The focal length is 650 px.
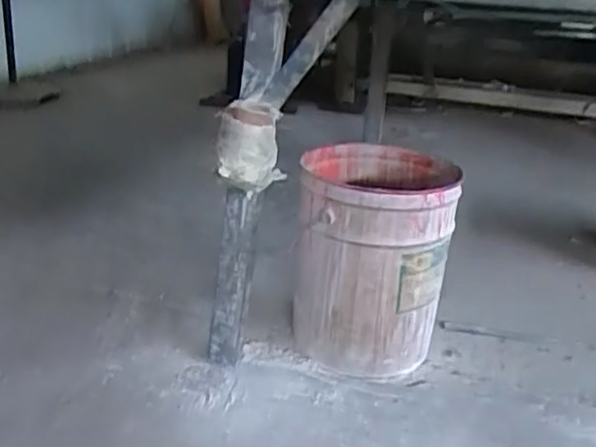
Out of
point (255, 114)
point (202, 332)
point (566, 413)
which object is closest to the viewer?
point (255, 114)

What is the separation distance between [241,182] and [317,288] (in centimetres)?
31.6

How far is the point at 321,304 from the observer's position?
4.251 feet

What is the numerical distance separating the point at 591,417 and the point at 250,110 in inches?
32.75

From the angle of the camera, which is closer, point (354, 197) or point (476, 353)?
point (354, 197)

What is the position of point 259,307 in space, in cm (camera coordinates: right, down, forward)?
(-9.2, 19.8, 152.5)

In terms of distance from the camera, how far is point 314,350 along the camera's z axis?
1285 millimetres

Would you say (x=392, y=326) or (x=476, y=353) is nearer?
(x=392, y=326)

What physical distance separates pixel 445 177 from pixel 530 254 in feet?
2.48

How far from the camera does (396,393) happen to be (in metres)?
1.21

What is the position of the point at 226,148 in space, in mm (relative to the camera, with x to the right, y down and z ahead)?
(-120, -125, 1077)

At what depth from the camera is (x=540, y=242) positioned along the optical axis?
1.96 metres

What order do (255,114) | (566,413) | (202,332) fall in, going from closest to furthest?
(255,114) < (566,413) < (202,332)

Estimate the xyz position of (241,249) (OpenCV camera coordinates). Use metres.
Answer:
(-0.107, 0.049, 1.215)

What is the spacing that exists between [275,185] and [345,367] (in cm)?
37.7

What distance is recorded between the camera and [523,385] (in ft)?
4.19

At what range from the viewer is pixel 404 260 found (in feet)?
3.78

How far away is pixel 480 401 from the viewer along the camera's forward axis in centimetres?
121.0

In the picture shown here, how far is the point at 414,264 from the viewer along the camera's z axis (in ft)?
3.79

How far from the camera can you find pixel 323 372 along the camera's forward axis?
1237mm

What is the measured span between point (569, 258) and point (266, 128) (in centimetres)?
123.1

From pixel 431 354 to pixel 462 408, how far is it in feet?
0.54
